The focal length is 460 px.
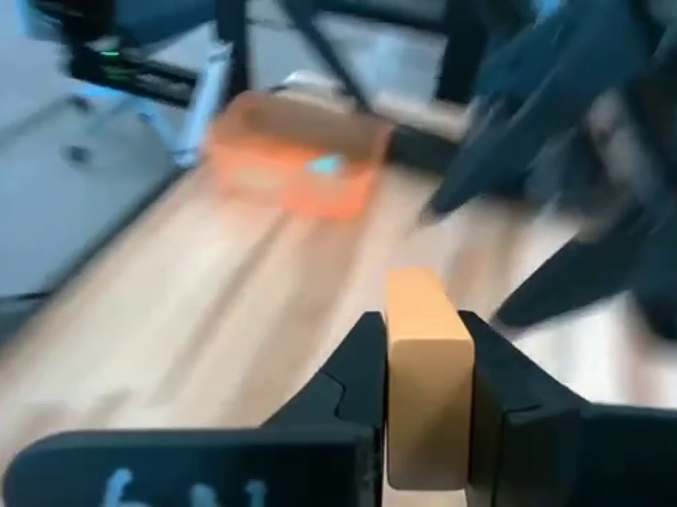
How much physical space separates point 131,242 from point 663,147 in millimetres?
450

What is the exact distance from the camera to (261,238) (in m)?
0.488

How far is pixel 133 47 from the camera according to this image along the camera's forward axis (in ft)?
2.260

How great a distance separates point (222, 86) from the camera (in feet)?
1.831

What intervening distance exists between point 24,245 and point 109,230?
1346mm

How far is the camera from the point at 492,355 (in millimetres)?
79

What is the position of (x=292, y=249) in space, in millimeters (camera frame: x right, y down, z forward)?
(-47, -4, 480)

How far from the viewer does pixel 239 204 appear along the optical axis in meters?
0.522

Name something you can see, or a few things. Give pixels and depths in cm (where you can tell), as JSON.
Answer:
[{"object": "orange block", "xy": [428, 369], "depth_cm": 7.8}, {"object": "orange tray", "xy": [295, 159]}]

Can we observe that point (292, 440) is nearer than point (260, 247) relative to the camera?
Yes

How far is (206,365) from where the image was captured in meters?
0.381

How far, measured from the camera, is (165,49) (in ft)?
2.322

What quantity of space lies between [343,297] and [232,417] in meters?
0.150

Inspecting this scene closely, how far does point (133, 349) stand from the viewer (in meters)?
0.386

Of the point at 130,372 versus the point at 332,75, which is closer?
the point at 130,372

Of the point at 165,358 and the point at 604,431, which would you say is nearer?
the point at 604,431

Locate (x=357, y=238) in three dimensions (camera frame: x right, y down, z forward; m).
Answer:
(0.021, -0.016, 0.501)

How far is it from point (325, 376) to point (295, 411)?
12 millimetres
